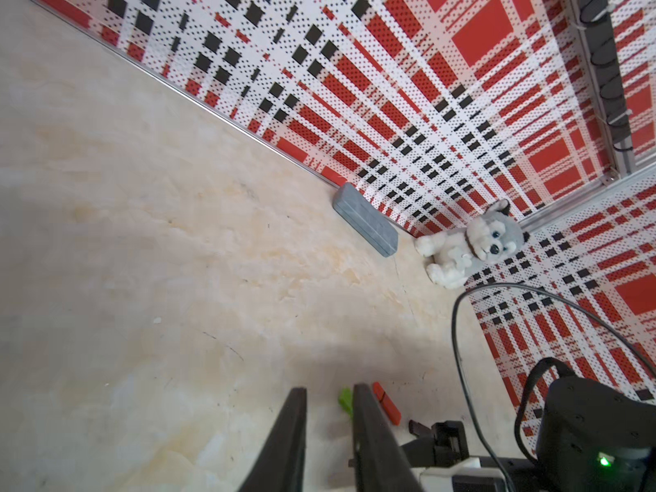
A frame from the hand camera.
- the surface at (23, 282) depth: 203 millimetres.
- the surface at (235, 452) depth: 242 millimetres.
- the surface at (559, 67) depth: 480 millimetres.
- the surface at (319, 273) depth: 426 millimetres.
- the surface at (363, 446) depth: 71 millimetres.
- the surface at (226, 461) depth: 234 millimetres.
